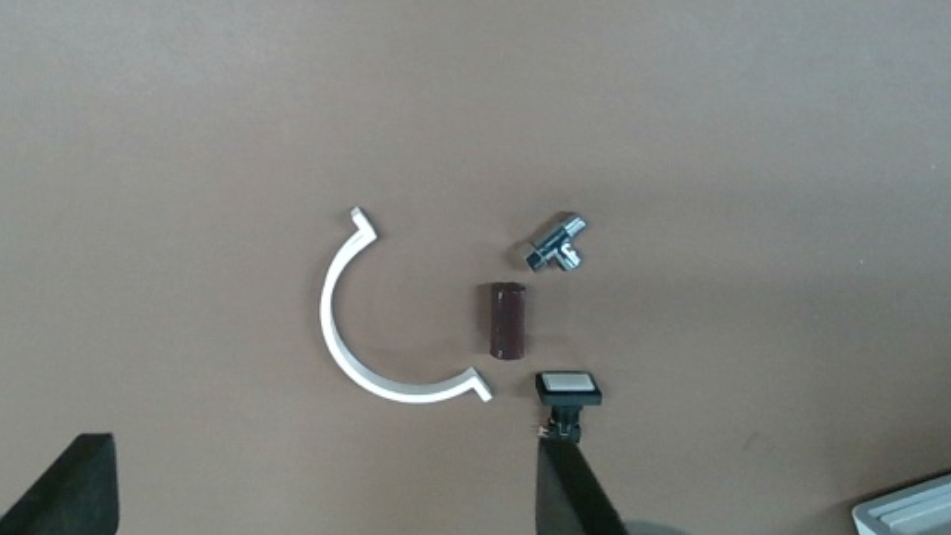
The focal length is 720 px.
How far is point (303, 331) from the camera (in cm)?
62.9
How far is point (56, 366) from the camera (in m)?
0.638
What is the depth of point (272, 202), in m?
0.611
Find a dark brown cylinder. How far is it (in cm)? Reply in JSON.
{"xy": [506, 296], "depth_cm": 59.7}
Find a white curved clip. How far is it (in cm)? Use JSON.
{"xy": [416, 393], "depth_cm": 61.4}
